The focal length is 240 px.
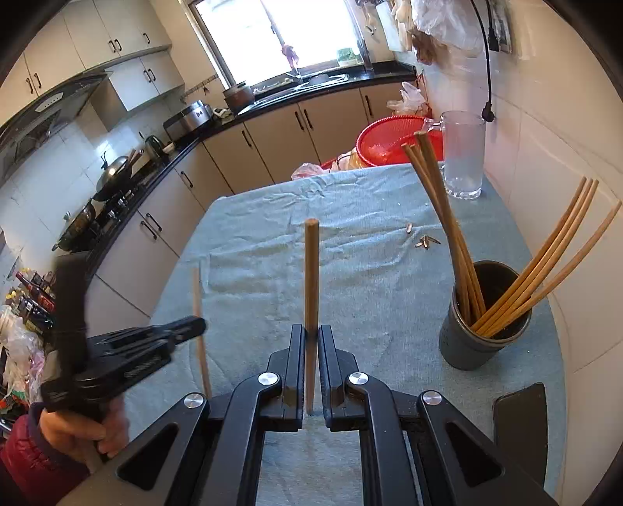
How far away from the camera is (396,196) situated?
0.414 m

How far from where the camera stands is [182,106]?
158.0cm

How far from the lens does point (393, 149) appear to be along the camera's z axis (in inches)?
31.25

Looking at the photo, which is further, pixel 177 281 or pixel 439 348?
pixel 177 281

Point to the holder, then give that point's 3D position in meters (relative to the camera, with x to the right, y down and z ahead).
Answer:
(467,347), at (0.143, 0.069, 0.169)

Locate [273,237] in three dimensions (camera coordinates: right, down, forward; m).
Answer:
(-0.062, -0.062, 0.450)

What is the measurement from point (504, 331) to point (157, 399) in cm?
48.8

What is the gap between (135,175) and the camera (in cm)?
129.5

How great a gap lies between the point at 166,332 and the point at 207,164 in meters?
1.603

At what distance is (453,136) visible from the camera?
0.936 ft

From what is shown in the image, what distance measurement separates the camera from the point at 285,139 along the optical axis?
134.9cm

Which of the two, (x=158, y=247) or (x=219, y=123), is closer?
(x=158, y=247)

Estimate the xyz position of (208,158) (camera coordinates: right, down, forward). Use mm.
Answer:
(-696, -788, 1465)

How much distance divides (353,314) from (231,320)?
0.620 ft

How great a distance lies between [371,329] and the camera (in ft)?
0.922

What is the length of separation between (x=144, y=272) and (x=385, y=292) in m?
1.123

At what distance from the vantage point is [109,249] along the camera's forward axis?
0.791 meters

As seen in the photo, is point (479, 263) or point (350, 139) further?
point (350, 139)
